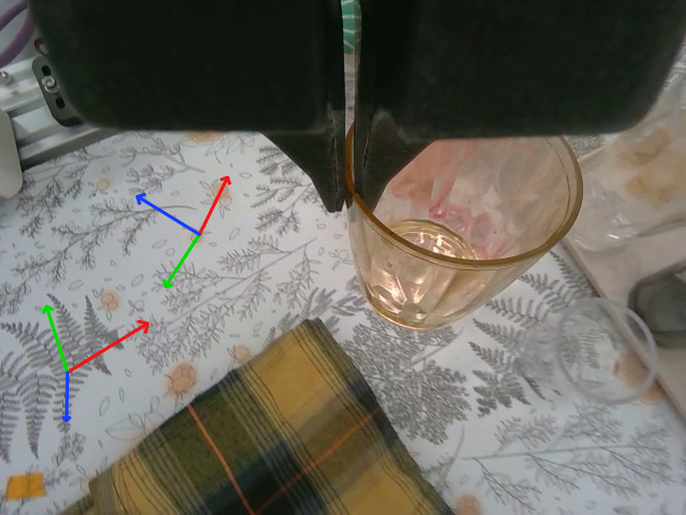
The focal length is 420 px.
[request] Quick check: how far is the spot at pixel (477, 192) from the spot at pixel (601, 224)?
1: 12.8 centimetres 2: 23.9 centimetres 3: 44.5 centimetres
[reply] 2
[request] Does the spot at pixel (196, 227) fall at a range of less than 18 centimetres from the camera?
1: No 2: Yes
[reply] 1
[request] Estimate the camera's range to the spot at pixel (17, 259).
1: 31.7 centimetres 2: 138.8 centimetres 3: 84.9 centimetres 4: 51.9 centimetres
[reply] 1
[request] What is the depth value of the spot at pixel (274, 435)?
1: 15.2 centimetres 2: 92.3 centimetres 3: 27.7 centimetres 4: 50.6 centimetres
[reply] 3
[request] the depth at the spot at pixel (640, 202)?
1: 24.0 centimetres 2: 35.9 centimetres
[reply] 2
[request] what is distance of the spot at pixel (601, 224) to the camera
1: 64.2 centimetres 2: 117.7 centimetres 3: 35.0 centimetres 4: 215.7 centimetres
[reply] 3
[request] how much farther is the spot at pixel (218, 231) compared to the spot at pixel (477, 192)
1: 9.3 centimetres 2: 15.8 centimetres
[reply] 2
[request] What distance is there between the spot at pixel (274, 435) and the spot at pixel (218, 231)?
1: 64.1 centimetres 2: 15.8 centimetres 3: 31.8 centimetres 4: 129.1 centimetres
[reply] 2
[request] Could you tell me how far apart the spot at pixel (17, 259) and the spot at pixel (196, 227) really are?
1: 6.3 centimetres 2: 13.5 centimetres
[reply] 2
